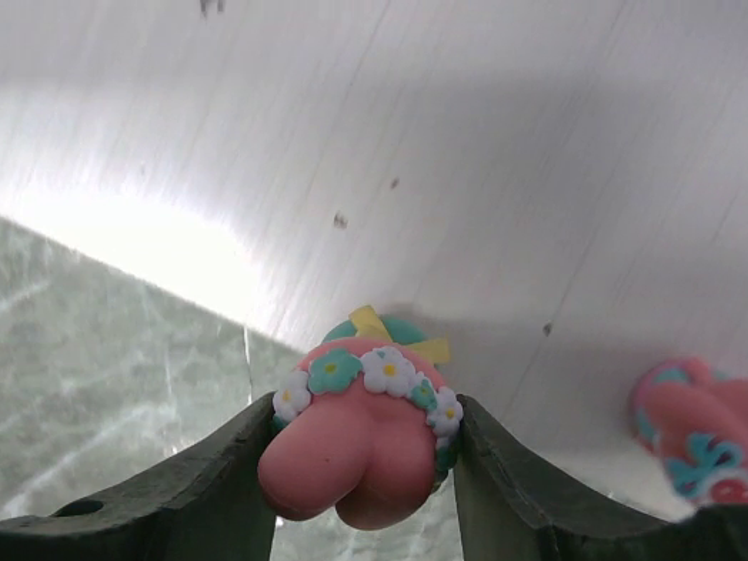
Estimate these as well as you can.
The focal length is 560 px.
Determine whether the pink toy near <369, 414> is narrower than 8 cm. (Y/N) Y.
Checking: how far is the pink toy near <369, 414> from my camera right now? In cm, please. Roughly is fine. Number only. 11
